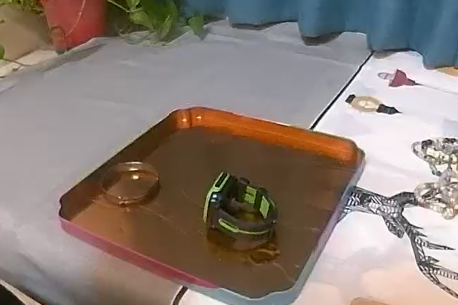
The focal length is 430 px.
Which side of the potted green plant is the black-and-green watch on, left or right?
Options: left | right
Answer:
right
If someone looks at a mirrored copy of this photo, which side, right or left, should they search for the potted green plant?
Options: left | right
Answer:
right
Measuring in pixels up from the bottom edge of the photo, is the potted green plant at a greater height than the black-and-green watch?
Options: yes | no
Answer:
yes
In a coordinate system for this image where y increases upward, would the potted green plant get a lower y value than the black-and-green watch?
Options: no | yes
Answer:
no
